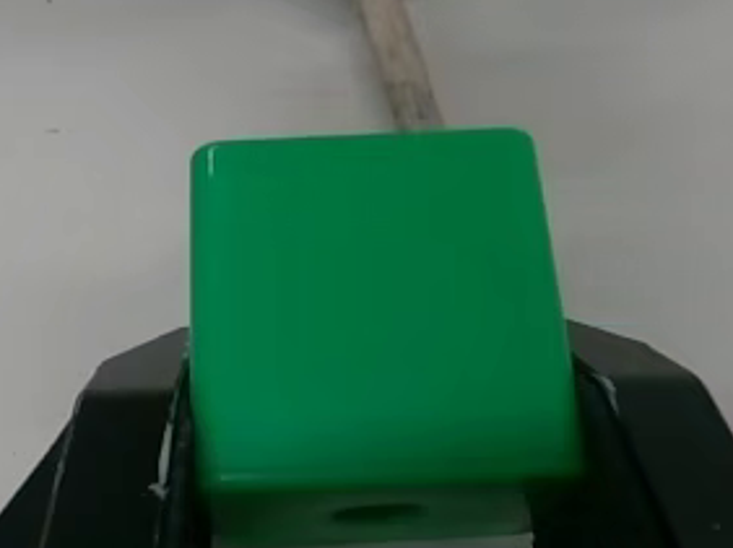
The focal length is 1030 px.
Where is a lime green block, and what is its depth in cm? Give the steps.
Pixel: (380, 344)
Edges: (192, 346), (563, 327)
Apparent size = √((563 − 192)² + (346 − 327)²) = 371 px
Real size ≈ 2.7 cm
Distance from the camera = focal length × real size ÷ apparent size = 1030 × 2.7 ÷ 371 = 7.5 cm
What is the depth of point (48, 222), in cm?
11.1
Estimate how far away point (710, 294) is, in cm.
10.3
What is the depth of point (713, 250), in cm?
10.5
